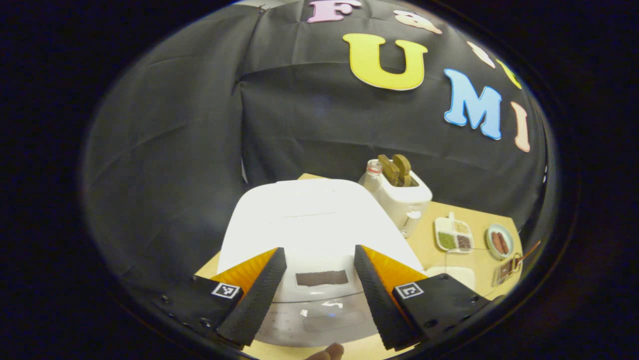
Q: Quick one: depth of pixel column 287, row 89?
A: 59.4 centimeters
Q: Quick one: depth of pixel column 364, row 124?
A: 59.3 centimeters
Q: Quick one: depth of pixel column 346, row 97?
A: 55.5 centimeters
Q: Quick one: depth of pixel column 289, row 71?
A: 54.6 centimeters
